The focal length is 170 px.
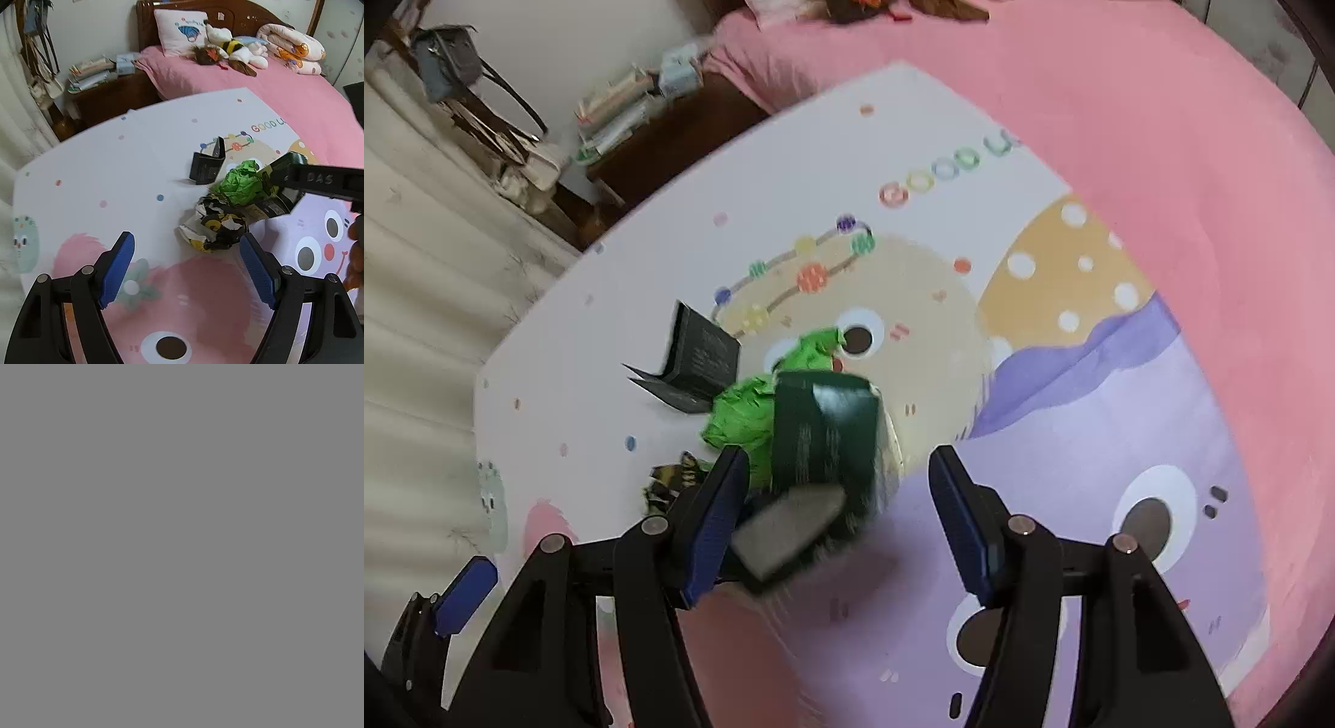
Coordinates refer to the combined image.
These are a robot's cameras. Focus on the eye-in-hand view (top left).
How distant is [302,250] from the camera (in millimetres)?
210

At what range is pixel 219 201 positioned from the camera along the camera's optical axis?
21.5 cm

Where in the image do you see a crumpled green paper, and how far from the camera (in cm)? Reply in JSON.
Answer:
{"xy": [240, 182], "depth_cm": 22.2}

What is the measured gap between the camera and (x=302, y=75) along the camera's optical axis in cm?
101.6

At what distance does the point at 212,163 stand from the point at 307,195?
0.199 meters

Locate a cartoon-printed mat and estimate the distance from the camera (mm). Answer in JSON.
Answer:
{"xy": [112, 168], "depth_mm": 278}

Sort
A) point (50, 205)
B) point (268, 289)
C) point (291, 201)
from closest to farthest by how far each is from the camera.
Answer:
point (268, 289) → point (291, 201) → point (50, 205)

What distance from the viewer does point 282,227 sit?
0.230 meters

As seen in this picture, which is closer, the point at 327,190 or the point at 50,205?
the point at 327,190

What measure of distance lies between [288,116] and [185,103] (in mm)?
522

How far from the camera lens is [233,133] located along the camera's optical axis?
1.055ft

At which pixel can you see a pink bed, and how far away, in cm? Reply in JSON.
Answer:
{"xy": [305, 92], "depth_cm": 79.5}

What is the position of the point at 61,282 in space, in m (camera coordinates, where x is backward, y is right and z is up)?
(-0.067, -0.068, -0.055)

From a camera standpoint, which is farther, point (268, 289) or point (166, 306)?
point (166, 306)

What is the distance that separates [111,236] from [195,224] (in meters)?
0.121

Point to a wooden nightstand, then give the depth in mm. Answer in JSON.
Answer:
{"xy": [100, 92], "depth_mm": 801}

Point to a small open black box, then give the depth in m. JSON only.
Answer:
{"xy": [207, 165], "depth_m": 0.229}

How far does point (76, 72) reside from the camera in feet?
2.341

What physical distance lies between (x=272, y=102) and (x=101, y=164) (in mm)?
742

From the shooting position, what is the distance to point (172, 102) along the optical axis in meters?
0.371

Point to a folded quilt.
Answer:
(294, 47)

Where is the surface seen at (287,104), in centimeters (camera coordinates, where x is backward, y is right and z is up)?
(-66.1, 50.3, 38.2)

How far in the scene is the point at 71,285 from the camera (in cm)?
6.3
